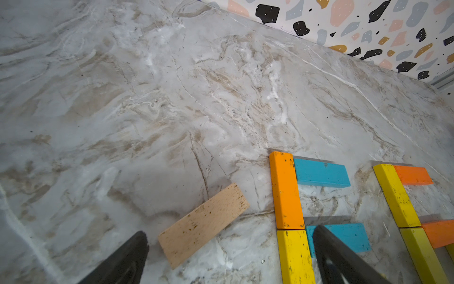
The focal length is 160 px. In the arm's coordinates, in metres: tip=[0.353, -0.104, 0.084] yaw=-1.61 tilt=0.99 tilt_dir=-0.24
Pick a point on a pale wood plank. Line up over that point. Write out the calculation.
Pale wood plank: at (203, 225)
Where the gripper would land: (204, 238)
Offset right in the image ≈ -0.001 m
Offset up in the image ≈ 0.010 m
Image right, in the arm's axes = (cos(yaw), sin(yaw)) = (cos(-1.61), sin(-1.61)) = (-0.039, -0.999)
Image up, in the arm's axes = (-sin(yaw), cos(yaw)) = (0.999, -0.039)
Move = offset right · image right + offset up · image up = -0.001 · (-0.039, -0.999) + 0.010 · (0.999, -0.039) = (0.010, 0.001) m
Target = tip + move = (0.353, -0.104) + (0.010, 0.001) = (0.363, -0.103) m
Distance to move = √(0.010² + 0.001²) = 0.010 m
Lined up before moving (within 0.02 m)? 0.010 < 0.02, so yes
